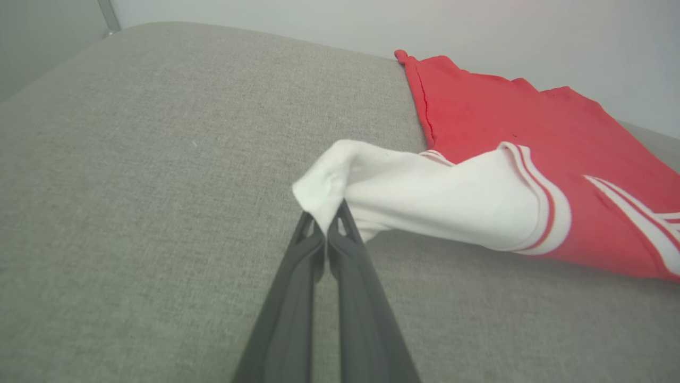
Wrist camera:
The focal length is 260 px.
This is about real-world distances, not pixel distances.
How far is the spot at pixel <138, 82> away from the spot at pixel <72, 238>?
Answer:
The vector from the spot at pixel <138, 82> to the spot at pixel <72, 238> has a length of 16.5 cm.
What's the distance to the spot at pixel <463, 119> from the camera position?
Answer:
The spot at pixel <463, 119> is at a depth of 27.6 cm.
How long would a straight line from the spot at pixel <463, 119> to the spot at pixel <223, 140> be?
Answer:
Going straight from the spot at pixel <463, 119> to the spot at pixel <223, 140> covers 23.6 cm.
